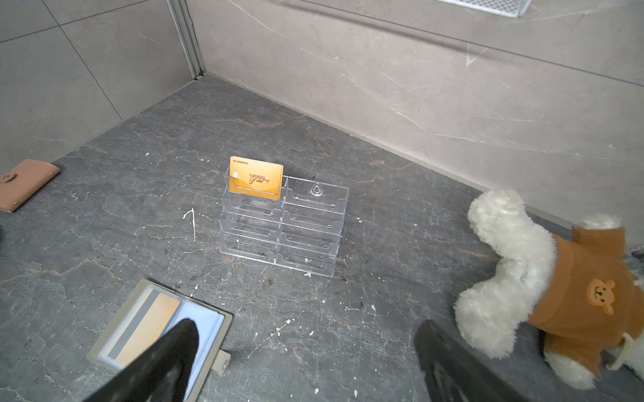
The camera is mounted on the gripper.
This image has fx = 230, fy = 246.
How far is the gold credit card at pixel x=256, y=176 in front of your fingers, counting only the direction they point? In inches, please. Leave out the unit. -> 11.2
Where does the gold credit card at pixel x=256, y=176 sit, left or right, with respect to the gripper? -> left
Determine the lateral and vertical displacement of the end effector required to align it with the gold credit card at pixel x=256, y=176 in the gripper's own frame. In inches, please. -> left by 3.6, down by 1.7
